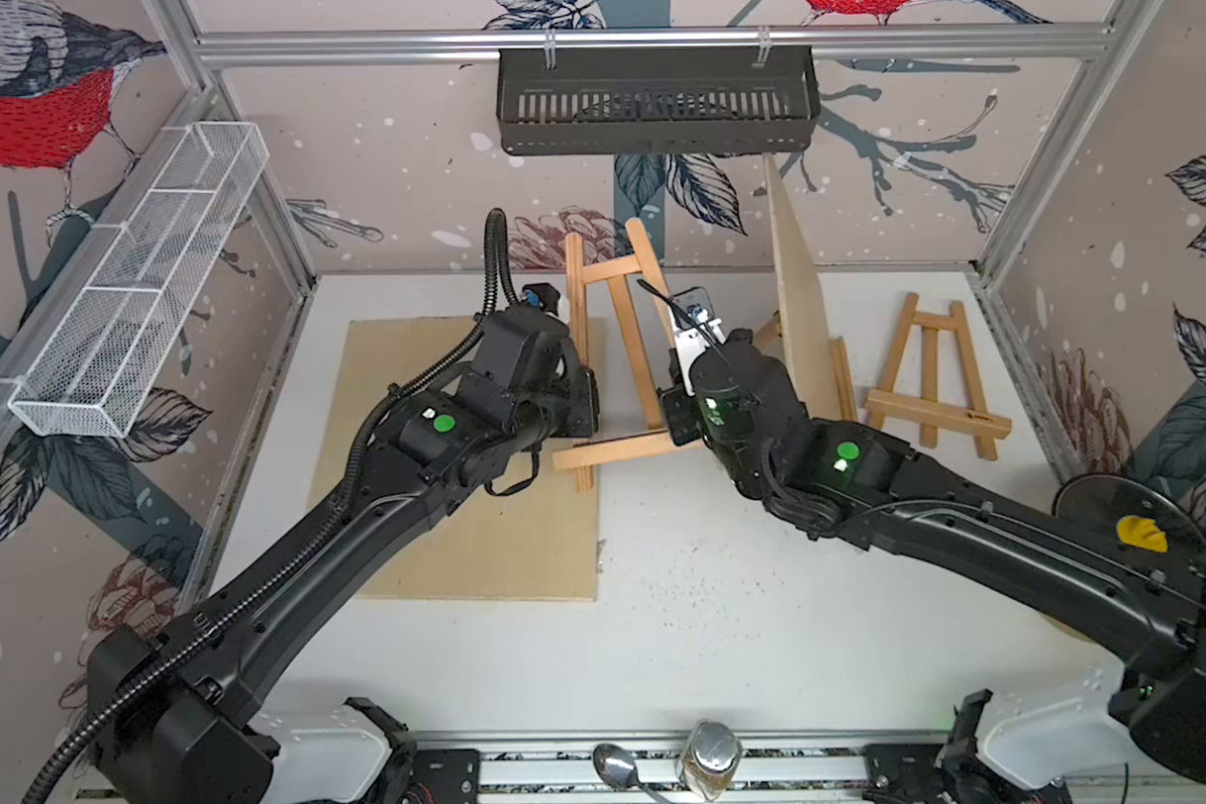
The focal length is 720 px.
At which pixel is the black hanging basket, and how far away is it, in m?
(562, 101), 1.078 m
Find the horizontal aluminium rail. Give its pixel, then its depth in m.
(763, 49), 0.916 m
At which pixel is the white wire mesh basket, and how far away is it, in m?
(86, 381), 0.706 m
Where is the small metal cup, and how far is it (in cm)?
(711, 757), 67.0 cm
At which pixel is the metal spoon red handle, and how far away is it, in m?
(615, 767), 0.760 m
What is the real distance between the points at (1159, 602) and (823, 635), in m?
0.481
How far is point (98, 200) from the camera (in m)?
0.803
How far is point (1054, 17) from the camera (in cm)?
94.0
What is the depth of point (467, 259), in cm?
125.7
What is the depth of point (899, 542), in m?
0.493
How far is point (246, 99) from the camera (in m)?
1.020
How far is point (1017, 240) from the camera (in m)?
1.195
